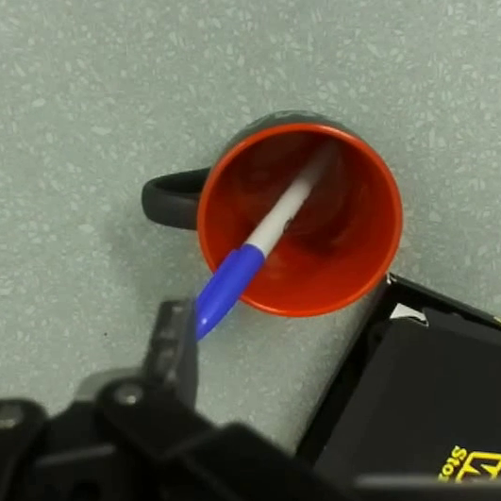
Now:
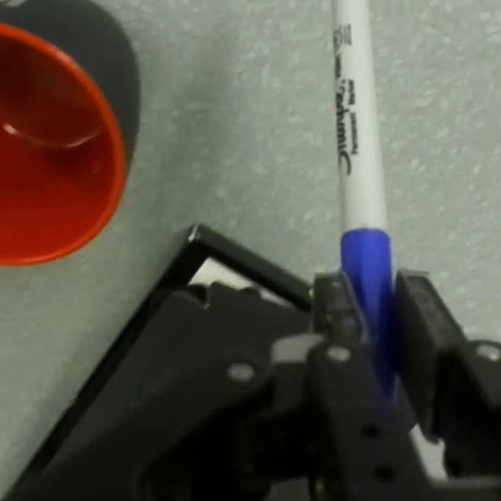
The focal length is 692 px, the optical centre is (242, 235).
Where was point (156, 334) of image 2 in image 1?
[382, 362]
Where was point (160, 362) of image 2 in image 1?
[387, 390]
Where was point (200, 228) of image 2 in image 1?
[392, 275]
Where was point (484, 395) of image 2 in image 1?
on the gripper
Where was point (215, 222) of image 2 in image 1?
[400, 270]
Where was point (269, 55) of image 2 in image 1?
[433, 120]
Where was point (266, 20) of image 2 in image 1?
[428, 93]
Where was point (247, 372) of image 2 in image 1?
on the gripper
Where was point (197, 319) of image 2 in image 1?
[418, 341]
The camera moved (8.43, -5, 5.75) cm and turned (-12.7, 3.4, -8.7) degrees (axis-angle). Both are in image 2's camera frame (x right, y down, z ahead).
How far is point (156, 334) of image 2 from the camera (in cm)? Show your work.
In image 1: (382, 362)
Lens distortion: small
With the camera's turn undone = (382, 362) rotated by (12.7, -3.4, 8.7) degrees = (329, 223)
Shift in x = 329 - 156 = 173 px
Pixels from centre = 329 - 242 = 87 px
Depth = (focal length × move right - pixels from centre × move ahead) / shift = (692 × 8.43 - 87 × 5.75) / 173 = (5833.56 - 500.25) / 173 = 5333.31 / 173 = 30.8 cm
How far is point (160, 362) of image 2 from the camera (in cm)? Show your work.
In image 1: (387, 390)
Lens distortion: small
With the camera's turn undone = (387, 390) rotated by (12.7, -3.4, 8.7) degrees = (329, 250)
Shift in x = 329 - 160 = 169 px
Pixels from centre = 329 - 242 = 87 px
Depth = (focal length × move right - pixels from centre × move ahead) / shift = (692 × 8.43 - 87 × 5.75) / 169 = (5833.56 - 500.25) / 169 = 5333.31 / 169 = 31.6 cm
